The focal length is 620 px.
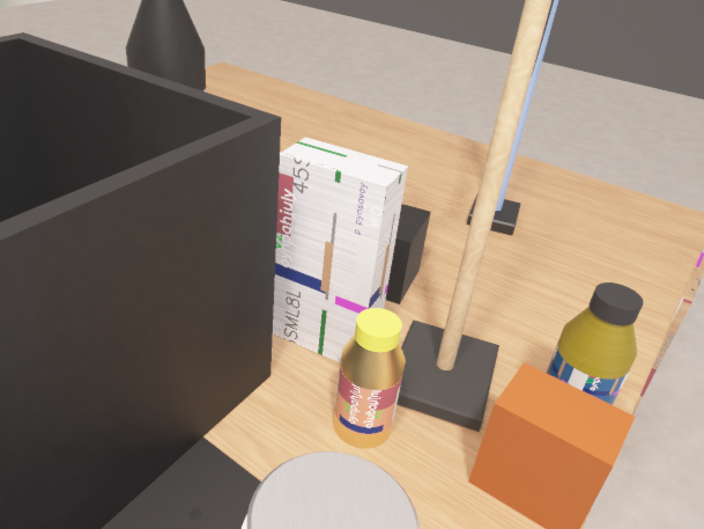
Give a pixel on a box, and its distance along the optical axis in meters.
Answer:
(332, 242), 0.466 meters

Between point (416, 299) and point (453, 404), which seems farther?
point (416, 299)

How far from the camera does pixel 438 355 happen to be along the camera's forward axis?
509 mm

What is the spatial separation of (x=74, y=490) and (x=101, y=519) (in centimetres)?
4.4

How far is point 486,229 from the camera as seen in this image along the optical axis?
0.436 metres

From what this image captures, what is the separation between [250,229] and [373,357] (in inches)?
4.59

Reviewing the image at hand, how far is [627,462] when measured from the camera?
5.001 ft

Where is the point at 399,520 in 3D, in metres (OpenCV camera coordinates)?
(0.021, 0.113, 0.275)

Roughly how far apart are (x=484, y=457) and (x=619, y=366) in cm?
10.7

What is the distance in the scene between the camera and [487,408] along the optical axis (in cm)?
50.1

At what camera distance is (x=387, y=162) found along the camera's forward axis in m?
0.452

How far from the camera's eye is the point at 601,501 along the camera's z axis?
142.1cm

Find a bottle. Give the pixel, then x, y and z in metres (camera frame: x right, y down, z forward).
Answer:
[369,380], at (0.011, 0.077, 0.414)

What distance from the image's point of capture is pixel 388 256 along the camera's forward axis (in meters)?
0.485

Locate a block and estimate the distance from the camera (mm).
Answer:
(549, 450), 387 mm

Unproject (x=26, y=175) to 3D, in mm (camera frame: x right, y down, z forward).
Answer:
(-280, -77, 514)

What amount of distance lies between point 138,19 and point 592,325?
47.0cm

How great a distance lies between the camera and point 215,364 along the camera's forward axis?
42.0cm

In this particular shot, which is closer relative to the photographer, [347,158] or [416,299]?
[347,158]
